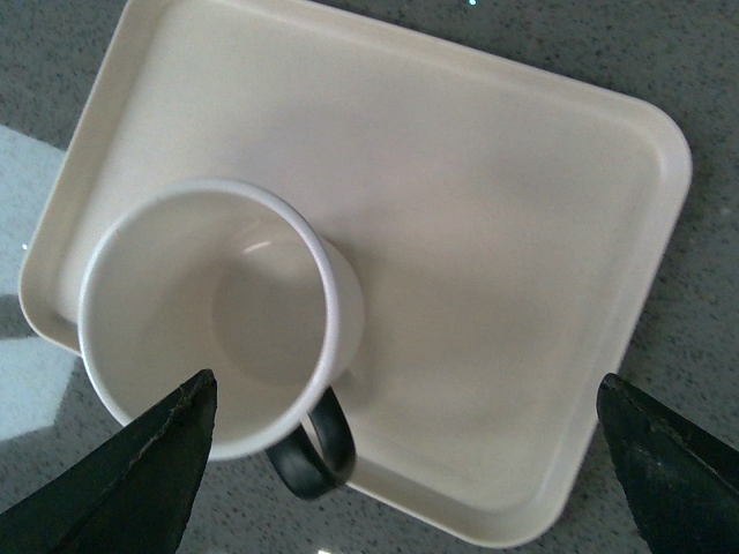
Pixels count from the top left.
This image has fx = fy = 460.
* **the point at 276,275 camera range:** 24 centimetres
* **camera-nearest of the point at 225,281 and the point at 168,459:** The point at 168,459
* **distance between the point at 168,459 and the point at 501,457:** 18 centimetres
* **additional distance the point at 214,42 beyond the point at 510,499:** 4 centimetres
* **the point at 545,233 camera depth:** 22 centimetres
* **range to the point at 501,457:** 22 centimetres
